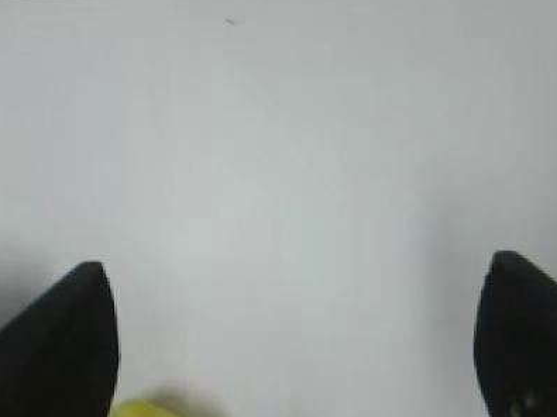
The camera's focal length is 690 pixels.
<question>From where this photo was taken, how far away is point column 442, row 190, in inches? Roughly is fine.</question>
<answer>14 inches</answer>
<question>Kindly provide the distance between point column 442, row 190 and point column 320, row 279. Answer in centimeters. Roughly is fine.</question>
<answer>8 centimeters</answer>
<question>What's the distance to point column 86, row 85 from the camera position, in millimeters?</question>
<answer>396 millimeters</answer>
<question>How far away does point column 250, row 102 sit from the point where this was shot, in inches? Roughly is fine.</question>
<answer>15 inches</answer>
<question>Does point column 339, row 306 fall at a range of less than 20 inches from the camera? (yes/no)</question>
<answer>Yes</answer>
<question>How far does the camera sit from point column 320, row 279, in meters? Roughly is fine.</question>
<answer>0.35 meters</answer>
